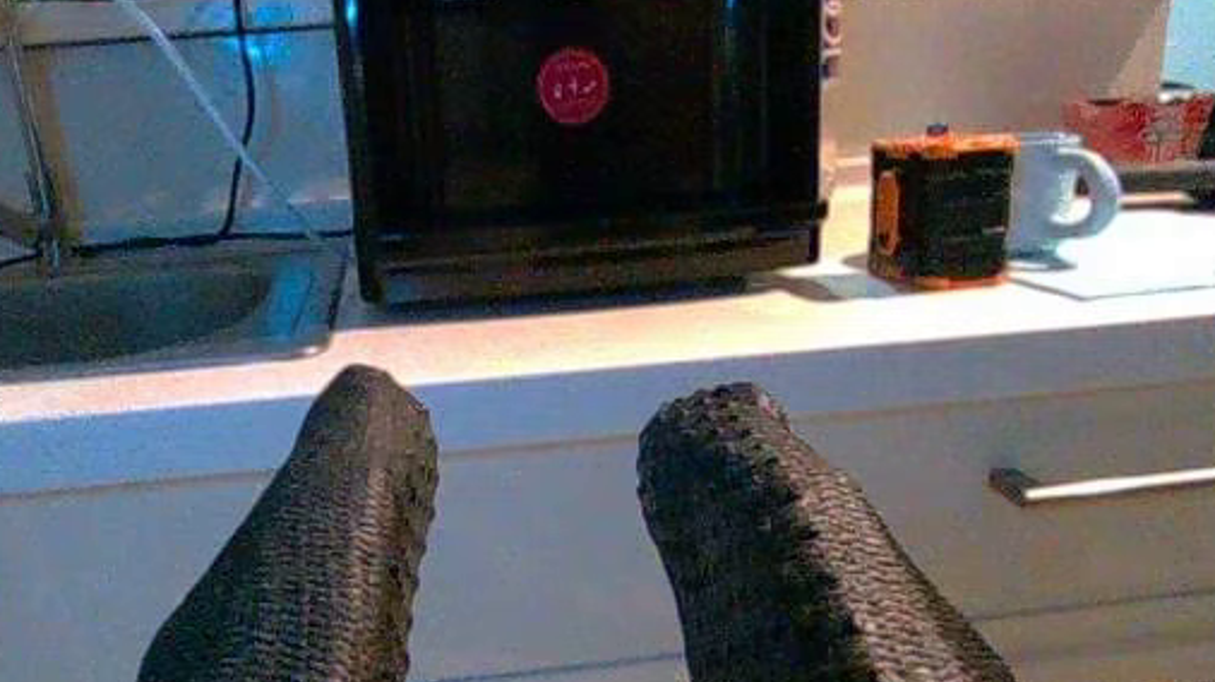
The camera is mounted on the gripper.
Q1. What's the grasp width for the round red sticker in cm?
A1. 4.3 centimeters

